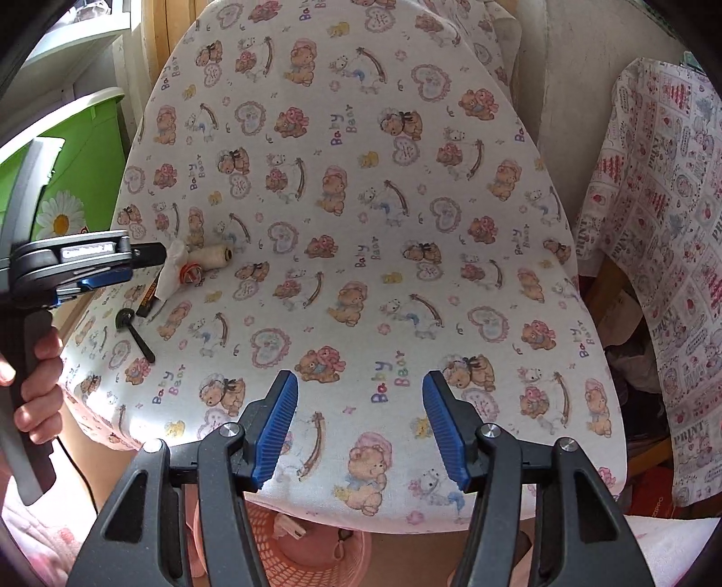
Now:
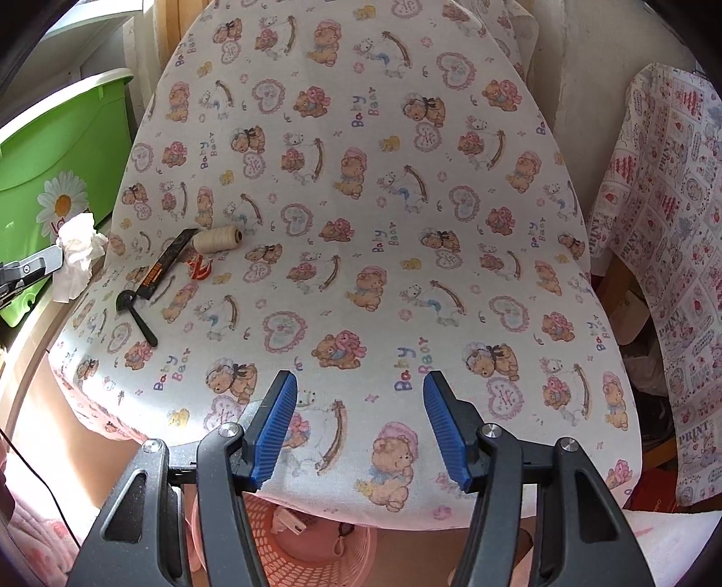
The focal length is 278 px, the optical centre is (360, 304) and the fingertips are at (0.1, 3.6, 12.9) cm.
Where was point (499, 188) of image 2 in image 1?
[480, 197]
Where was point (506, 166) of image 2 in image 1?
[486, 175]
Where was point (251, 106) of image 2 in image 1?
[234, 128]
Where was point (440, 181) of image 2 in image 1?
[420, 194]
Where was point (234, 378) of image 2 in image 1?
[224, 392]
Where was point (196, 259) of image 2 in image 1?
[189, 278]
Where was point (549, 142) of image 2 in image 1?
[529, 149]
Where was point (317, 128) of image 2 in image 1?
[298, 148]
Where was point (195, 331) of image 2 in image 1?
[189, 348]
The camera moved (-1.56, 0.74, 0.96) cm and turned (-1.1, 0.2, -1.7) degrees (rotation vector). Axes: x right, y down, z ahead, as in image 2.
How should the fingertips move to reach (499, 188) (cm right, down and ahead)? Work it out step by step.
Match in image 1: (480, 197)
Lens distortion: too large to triangulate
Depth ≈ 23.4 cm
Right of the camera ≈ 13.9 cm
Down from the camera ≈ -11.6 cm
Offset = (right, down, depth) - fingertips = (13.9, -11.6, 23.4) - (0.1, 3.6, 12.9) = (13.8, -15.2, 10.5) cm
Would the fingertips close on that exact spot? no
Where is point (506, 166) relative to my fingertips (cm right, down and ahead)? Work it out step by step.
Match in image 1: (486, 175)
Lens distortion: too large to triangulate
Depth ≈ 21.6 cm
Right of the camera ≈ 14.1 cm
Down from the camera ≈ -13.2 cm
Offset = (right, down, depth) - fingertips = (14.1, -13.2, 21.6) - (0.1, 3.6, 12.9) = (14.0, -16.8, 8.7) cm
Would the fingertips close on that exact spot? no
